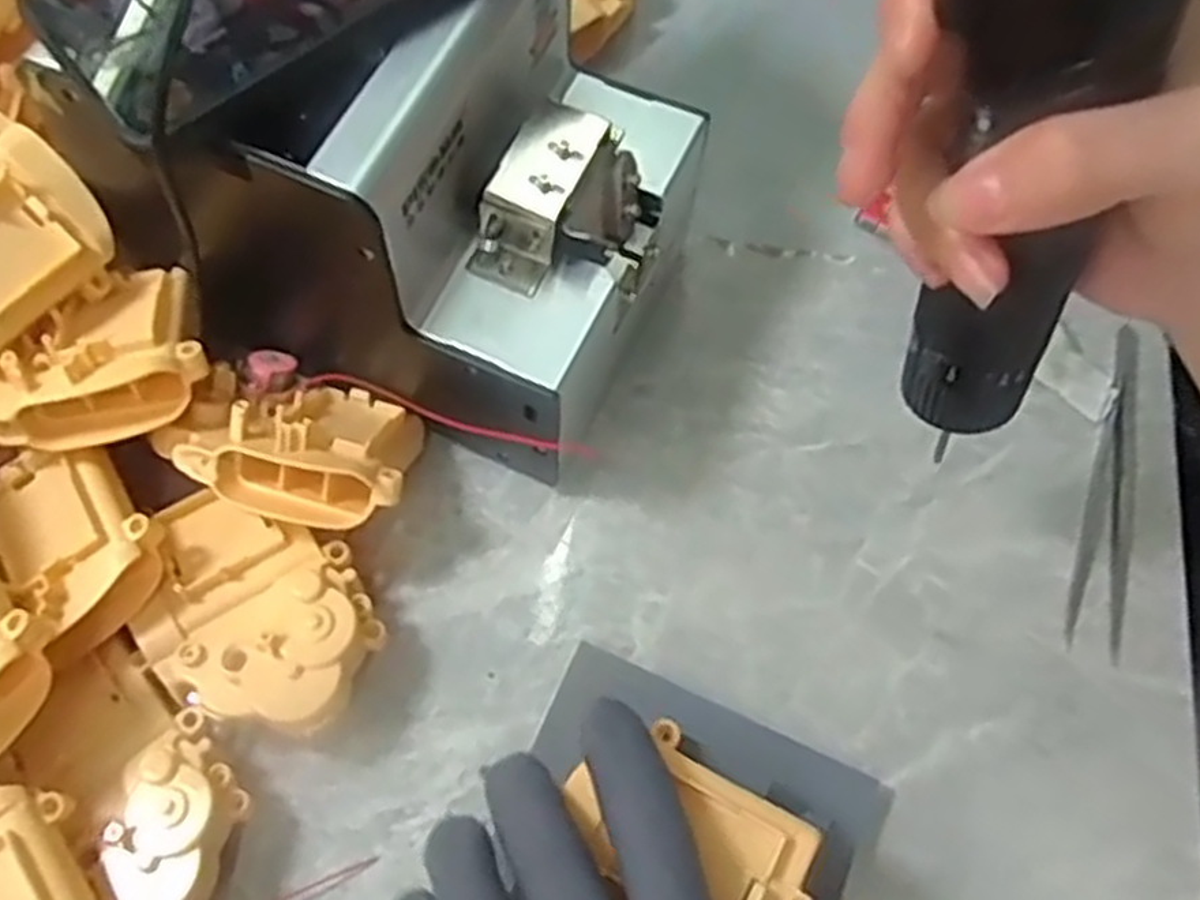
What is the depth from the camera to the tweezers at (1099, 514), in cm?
38.3
